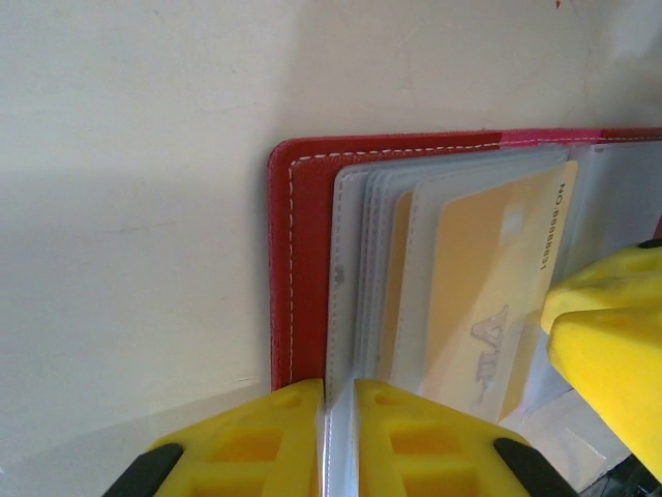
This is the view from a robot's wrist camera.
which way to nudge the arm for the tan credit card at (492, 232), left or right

right

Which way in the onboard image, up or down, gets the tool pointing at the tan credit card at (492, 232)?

up

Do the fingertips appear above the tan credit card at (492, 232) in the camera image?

no

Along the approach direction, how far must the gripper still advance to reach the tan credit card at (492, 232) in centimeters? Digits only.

1.9

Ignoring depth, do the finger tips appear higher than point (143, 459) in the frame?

yes

